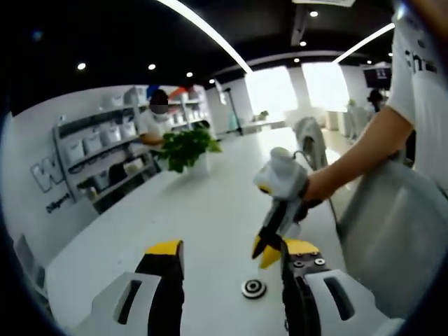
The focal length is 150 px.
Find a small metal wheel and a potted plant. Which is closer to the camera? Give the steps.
Small metal wheel: at (254, 288), depth ≈ 19.4 cm
Potted plant: at (185, 148), depth ≈ 75.2 cm
Depths: 19.4 < 75.2
Closer to the camera: small metal wheel
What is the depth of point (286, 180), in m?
0.211
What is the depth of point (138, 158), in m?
2.525
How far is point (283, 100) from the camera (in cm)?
430.5
